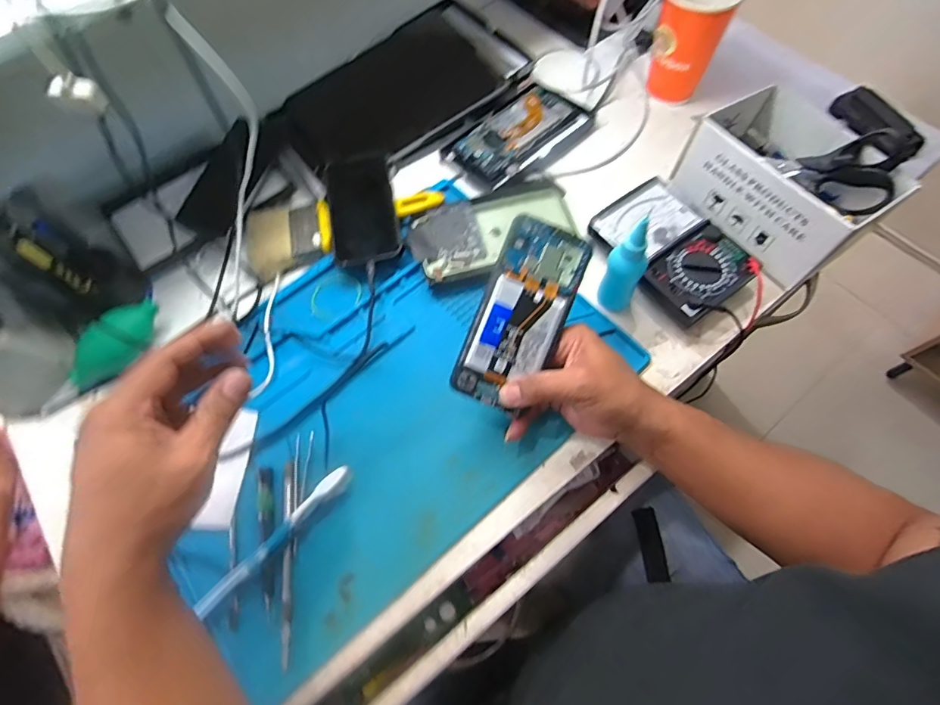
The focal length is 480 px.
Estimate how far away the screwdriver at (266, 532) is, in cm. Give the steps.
Edge pixels: (266, 467), (266, 609)
Actual size across the line of sight ≈ 12.3 cm
Apparent size = 609 - 467 = 142 px
Depth = focal length · actual size / apparent size = 480 · 12.3 / 142 = 41.6 cm
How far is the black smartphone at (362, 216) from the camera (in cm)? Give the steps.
Edge pixels: (352, 158), (370, 262)
Actual size across the line of sight ≈ 11.7 cm
Apparent size = √((370 - 352)² + (262 - 158)²) = 106 px
Depth = focal length · actual size / apparent size = 480 · 11.7 / 106 = 53.0 cm
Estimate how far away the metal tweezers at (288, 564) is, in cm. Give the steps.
Edge pixels: (292, 458), (285, 671)
Actual size across the line of sight ≈ 18.2 cm
Apparent size = √((292 - 285)² + (671 - 458)²) = 213 px
Depth = focal length · actual size / apparent size = 480 · 18.2 / 213 = 41.0 cm
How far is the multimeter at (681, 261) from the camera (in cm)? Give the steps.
Edge pixels: (621, 197), (725, 302)
Actual size across the line of sight ≈ 15.5 cm
Apparent size = √((725 - 621)² + (302 - 197)²) = 148 px
Depth = focal length · actual size / apparent size = 480 · 15.5 / 148 = 50.3 cm
